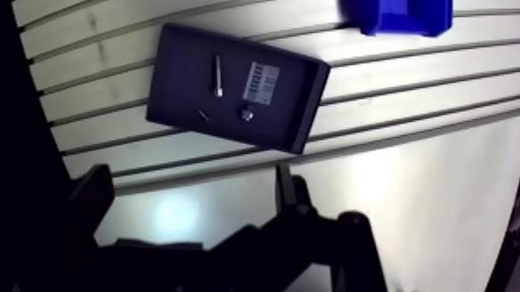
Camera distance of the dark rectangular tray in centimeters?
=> Around 43.6 cm
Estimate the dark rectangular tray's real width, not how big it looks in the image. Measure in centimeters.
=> Around 12.7 cm
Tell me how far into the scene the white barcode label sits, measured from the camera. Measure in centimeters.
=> Around 43.3 cm
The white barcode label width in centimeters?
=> Around 3.5 cm
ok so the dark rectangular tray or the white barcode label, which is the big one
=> The dark rectangular tray
